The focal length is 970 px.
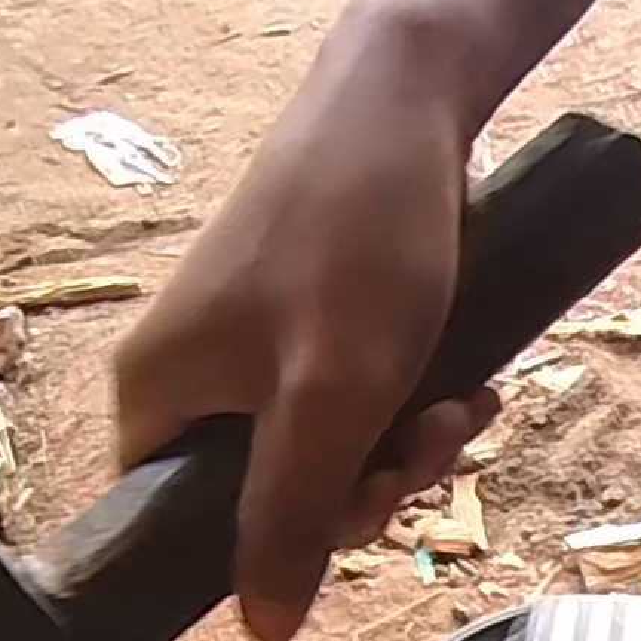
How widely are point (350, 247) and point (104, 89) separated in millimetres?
750

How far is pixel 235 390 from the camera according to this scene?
20.1cm

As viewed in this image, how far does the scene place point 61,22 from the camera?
0.964m

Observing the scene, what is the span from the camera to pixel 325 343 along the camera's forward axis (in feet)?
0.602

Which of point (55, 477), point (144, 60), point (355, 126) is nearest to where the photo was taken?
point (355, 126)

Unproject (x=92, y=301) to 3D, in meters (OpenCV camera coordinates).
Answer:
(-0.159, -0.013, 0.676)

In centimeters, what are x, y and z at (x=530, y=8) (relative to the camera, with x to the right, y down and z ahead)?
(5.0, -7.5, 23.5)

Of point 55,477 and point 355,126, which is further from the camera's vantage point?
point 55,477

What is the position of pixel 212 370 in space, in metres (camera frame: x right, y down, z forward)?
(-0.022, 0.010, 0.200)

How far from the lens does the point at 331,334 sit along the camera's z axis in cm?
18.3

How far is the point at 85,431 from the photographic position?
1.967 ft

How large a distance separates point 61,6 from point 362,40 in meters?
0.870

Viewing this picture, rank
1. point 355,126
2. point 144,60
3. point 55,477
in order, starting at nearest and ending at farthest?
1. point 355,126
2. point 55,477
3. point 144,60

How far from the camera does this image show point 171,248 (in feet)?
2.372

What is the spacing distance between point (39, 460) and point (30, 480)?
16 mm

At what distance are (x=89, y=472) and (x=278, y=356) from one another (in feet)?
1.374

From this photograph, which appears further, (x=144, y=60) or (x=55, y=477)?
(x=144, y=60)

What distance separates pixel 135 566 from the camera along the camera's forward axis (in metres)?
0.196

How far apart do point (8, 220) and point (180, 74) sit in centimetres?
23.6

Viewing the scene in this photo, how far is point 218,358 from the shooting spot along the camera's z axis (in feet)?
0.653

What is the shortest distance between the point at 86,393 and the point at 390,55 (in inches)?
18.24

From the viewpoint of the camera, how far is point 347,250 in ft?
0.604
